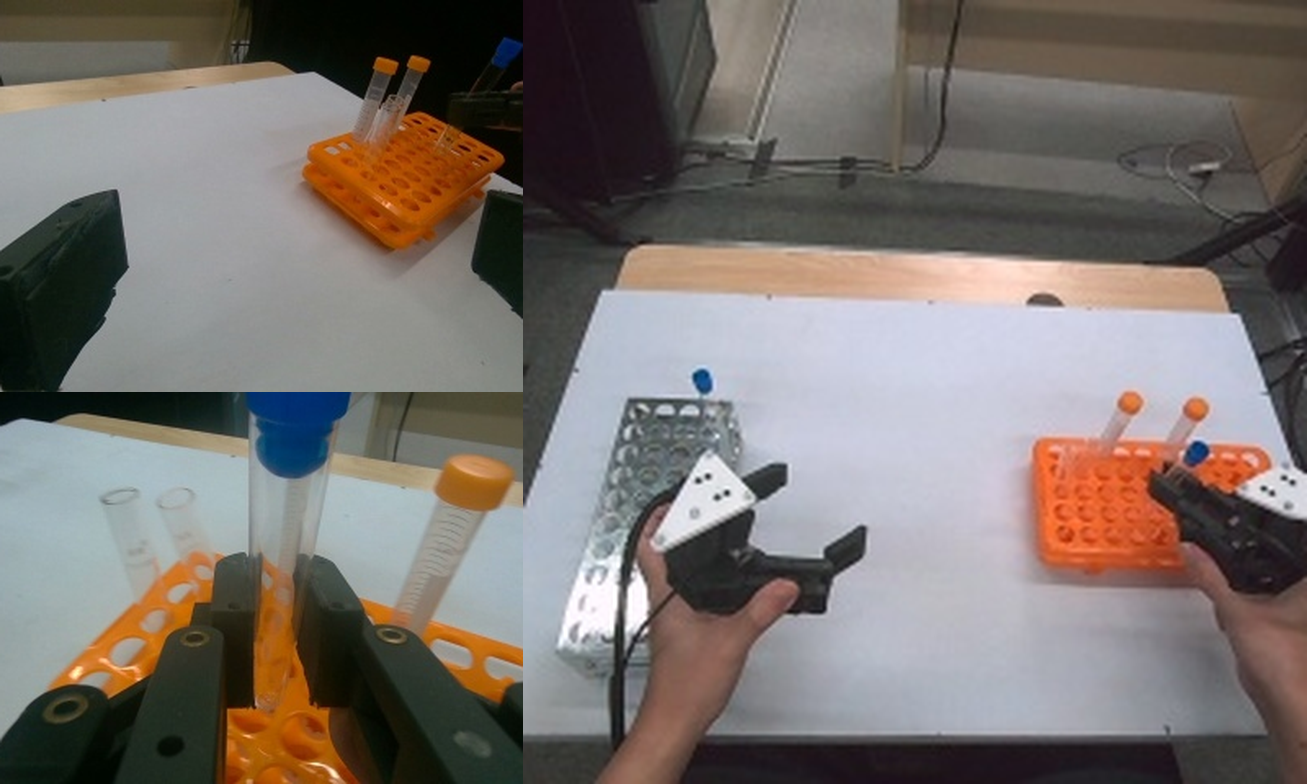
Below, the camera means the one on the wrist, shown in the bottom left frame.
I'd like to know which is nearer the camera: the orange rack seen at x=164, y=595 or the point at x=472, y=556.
the orange rack seen at x=164, y=595
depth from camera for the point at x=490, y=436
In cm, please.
131.0 centimetres
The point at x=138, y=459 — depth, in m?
0.438 metres
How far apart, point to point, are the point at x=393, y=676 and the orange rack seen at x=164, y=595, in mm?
141 millimetres
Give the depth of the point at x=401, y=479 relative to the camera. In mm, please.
427 millimetres
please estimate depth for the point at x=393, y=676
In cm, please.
6.2 centimetres
